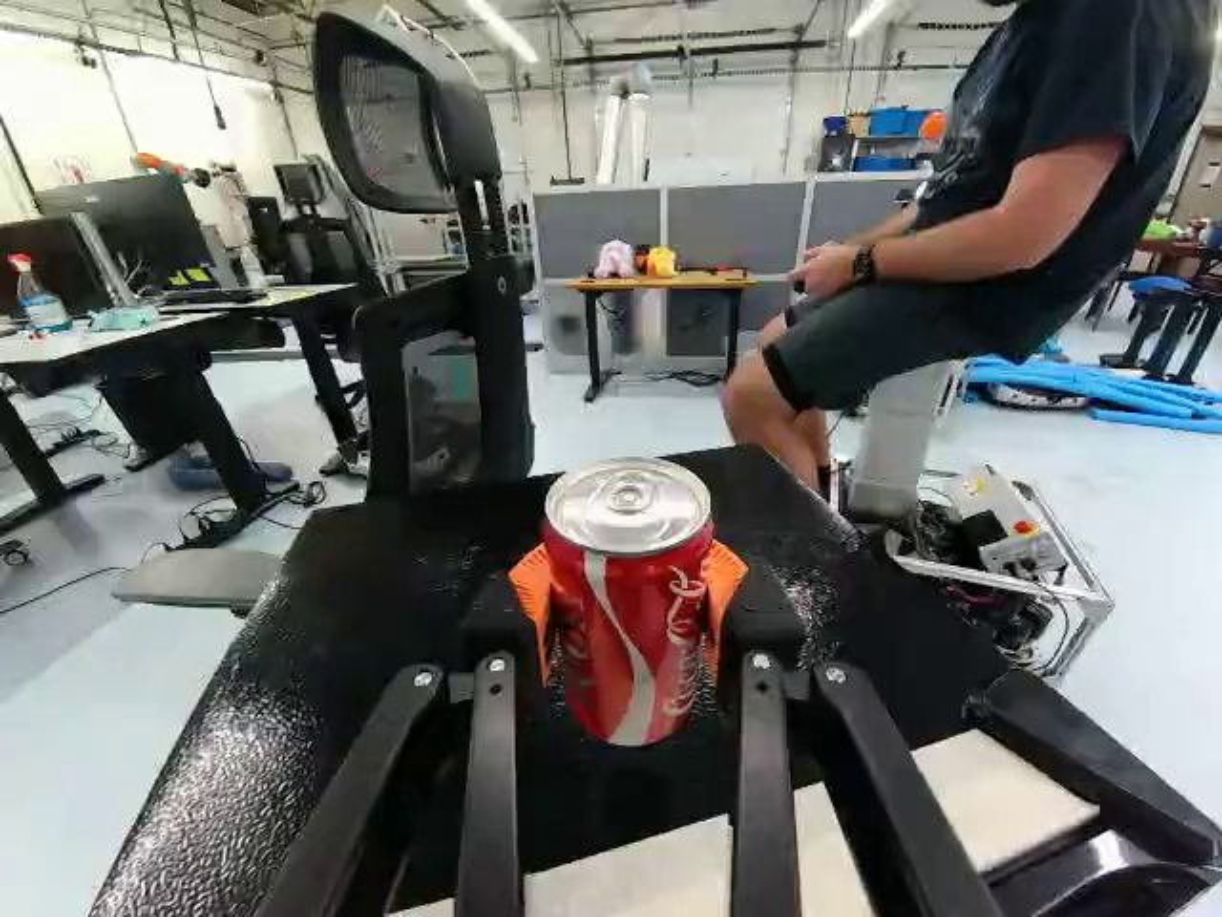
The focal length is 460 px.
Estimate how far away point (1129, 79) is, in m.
0.55
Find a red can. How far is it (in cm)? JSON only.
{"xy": [631, 520], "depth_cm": 14.3}
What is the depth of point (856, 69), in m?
5.29
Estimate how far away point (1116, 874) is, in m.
0.18
